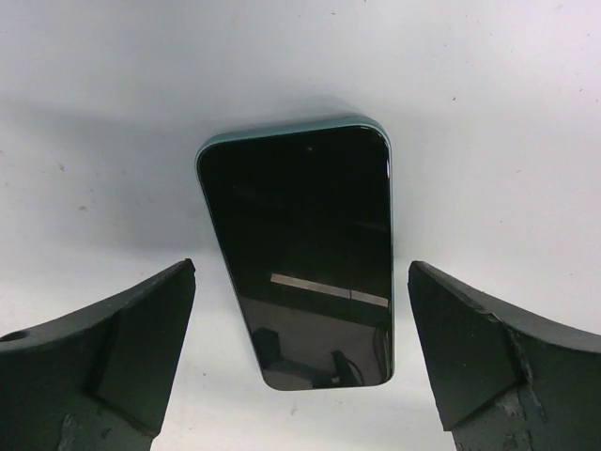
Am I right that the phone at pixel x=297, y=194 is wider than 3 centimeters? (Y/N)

Y

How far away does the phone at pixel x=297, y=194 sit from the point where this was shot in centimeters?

13.9

